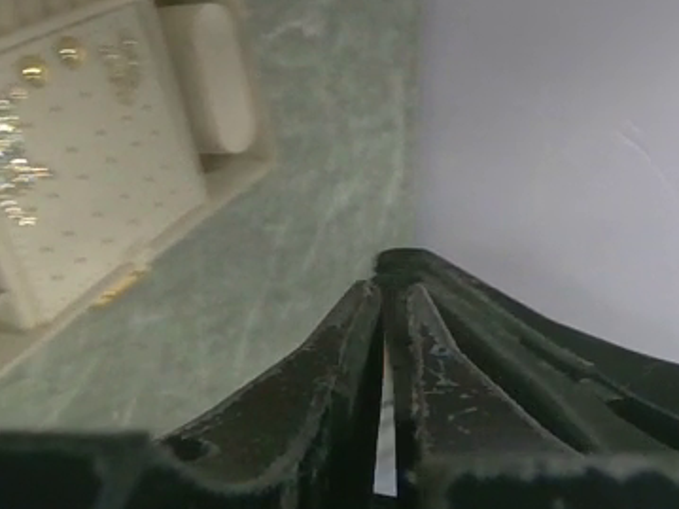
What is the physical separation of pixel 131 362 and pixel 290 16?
0.869 feet

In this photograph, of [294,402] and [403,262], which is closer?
[294,402]

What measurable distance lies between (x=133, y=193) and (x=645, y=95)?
53.6 cm

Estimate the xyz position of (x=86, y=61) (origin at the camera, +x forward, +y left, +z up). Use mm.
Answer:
(327, 98, 76)

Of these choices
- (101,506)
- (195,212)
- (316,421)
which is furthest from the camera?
(195,212)

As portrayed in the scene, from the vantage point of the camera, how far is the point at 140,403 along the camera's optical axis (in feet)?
1.583

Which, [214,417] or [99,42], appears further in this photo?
[99,42]

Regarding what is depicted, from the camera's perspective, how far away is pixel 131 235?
352 millimetres

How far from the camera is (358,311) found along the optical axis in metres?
0.128

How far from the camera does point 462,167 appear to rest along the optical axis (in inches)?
32.31

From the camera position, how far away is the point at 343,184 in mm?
668

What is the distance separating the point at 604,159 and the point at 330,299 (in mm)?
298

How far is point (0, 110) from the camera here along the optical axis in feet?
0.970

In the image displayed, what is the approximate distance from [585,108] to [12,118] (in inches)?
22.79

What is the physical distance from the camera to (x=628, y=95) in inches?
28.76

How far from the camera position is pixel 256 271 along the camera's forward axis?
572 mm

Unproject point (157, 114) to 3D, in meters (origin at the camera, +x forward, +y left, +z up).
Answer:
(0.363, 0.078, 0.062)

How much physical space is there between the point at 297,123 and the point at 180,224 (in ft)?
0.798

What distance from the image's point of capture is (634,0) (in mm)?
720

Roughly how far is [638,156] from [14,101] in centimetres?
58.5

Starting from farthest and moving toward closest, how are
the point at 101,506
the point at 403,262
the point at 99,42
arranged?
the point at 99,42 > the point at 403,262 > the point at 101,506

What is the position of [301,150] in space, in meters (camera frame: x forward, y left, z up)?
(0.607, 0.026, 0.078)
